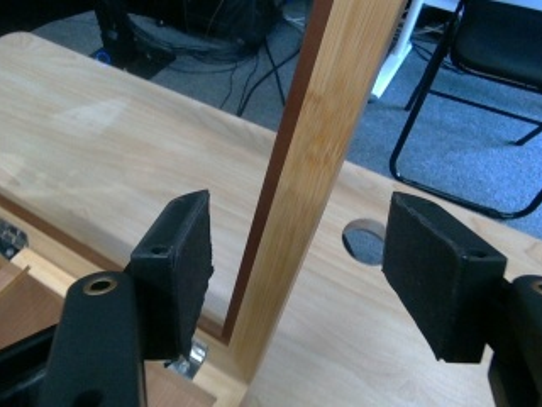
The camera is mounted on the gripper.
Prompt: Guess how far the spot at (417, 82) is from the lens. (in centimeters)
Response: 153.0 centimeters

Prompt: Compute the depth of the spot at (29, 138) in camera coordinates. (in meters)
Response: 0.233 meters

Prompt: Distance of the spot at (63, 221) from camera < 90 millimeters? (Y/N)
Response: N

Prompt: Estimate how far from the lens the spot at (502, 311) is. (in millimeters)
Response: 69 millimeters

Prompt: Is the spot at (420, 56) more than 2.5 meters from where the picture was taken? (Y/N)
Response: N

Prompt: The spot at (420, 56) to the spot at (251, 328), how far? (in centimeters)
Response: 176.3 centimeters

